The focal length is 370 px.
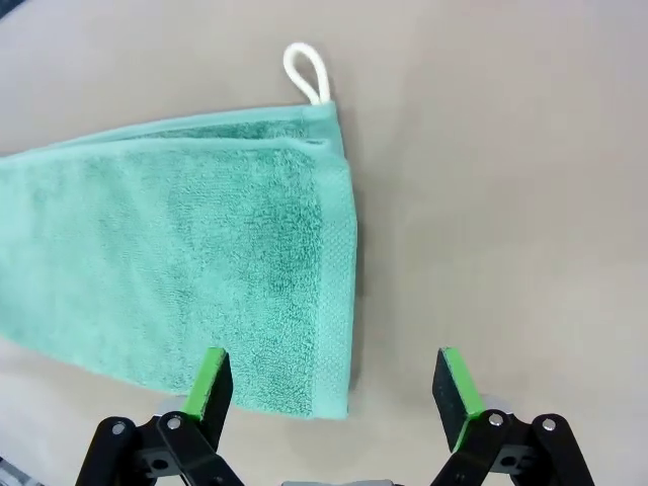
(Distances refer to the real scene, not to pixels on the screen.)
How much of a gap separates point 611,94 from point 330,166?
16.1 centimetres

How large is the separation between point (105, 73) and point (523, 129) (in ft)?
0.807

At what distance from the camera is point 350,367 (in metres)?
0.204

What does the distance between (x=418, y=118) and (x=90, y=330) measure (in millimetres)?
270

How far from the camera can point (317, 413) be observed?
21.5 cm

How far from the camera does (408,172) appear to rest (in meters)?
0.174

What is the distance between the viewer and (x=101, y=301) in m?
0.229

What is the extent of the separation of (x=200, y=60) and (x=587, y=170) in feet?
0.711

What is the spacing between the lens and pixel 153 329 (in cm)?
22.3

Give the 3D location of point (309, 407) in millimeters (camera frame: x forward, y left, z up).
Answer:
(214, 10, -97)

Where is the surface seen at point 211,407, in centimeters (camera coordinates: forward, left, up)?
(11.0, 3.8, -5.2)

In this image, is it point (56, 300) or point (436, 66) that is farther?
point (56, 300)

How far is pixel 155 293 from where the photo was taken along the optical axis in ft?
0.707

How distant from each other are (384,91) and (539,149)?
84 millimetres

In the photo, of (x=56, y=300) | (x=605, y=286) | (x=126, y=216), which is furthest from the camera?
(x=56, y=300)

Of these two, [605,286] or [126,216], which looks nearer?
[605,286]

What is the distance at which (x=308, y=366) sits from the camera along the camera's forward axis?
0.206 metres

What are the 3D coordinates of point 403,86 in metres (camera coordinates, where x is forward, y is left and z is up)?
(0.163, -0.038, 0.080)

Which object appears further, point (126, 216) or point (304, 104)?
point (126, 216)

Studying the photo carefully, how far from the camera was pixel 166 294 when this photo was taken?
0.700 feet

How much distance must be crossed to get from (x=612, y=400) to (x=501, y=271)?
14.8cm

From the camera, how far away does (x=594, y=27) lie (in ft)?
0.430

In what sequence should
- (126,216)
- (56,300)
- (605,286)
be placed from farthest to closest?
(56,300)
(126,216)
(605,286)
